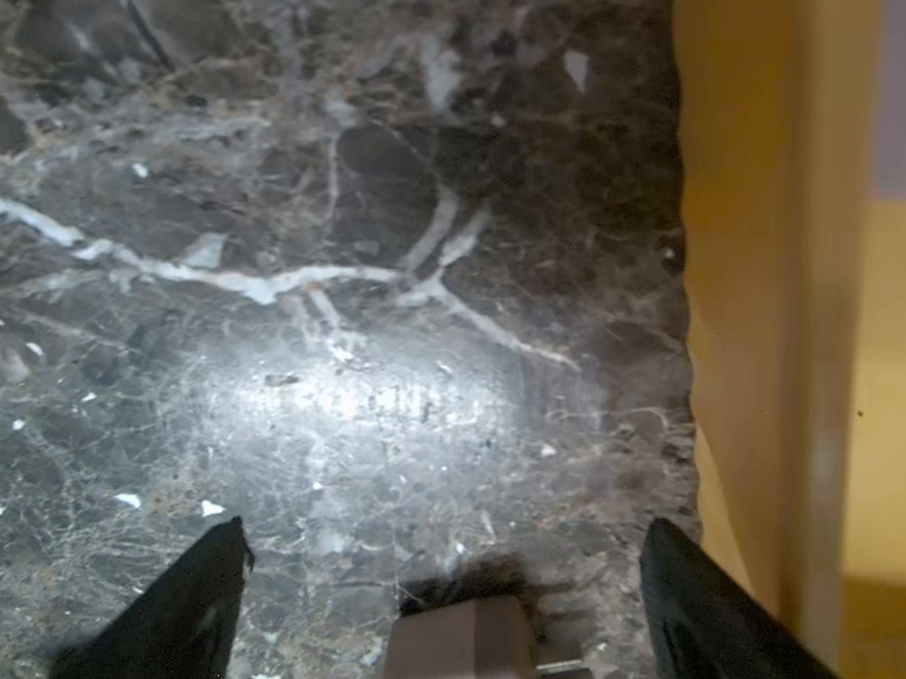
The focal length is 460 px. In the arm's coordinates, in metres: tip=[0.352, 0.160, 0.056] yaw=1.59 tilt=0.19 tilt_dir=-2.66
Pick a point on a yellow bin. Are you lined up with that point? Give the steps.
Yellow bin: at (894, 341)
Where the gripper would land: (449, 420)
Gap right in the image ~ 0.114 m
Gap up in the image ~ 0.028 m
Image right, in the arm's axes = (cos(yaw), sin(yaw)) = (cos(1.59), sin(1.59)) = (-0.019, 1.000)
Image up, in the arm's axes = (-sin(yaw), cos(yaw)) = (-1.000, -0.019)
Move = gap right * image right + gap up * image up = 0.114 * (-0.019, 1.000) + 0.028 * (-1.000, -0.019) = (-0.030, 0.113) m
New position = tip + move = (0.352, 0.160) + (-0.030, 0.113) = (0.322, 0.273) m
Length of the move = sqrt((-0.030)**2 + 0.113**2) = 0.117 m
Lined up (within 0.02 m)? 0.117 >= 0.02, so no
